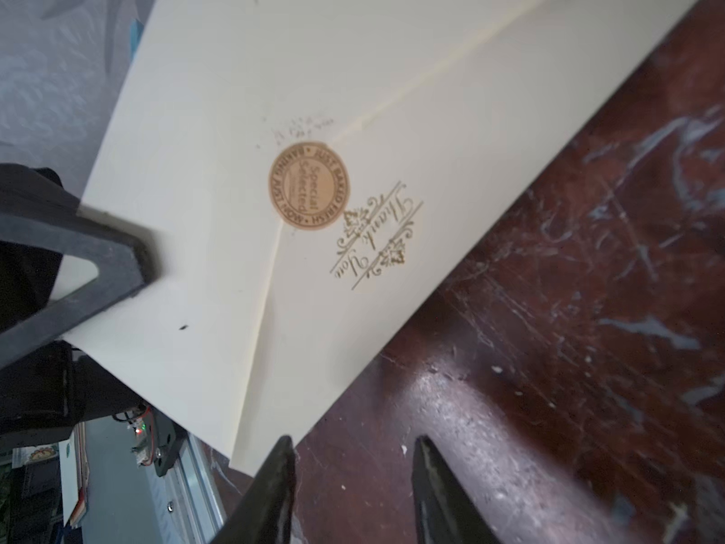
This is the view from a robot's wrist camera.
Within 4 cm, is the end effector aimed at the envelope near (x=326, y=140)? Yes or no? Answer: No.
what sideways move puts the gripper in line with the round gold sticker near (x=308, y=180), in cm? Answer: 1.4 cm to the left.
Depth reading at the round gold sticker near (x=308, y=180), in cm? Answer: Roughly 9.3 cm.
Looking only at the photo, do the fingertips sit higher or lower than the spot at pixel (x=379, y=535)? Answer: Higher.
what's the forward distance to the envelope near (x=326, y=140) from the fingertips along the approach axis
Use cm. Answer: Roughly 3.3 cm.
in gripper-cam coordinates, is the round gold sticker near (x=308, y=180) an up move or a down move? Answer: Up.
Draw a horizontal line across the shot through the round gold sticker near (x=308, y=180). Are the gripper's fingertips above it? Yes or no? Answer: No.
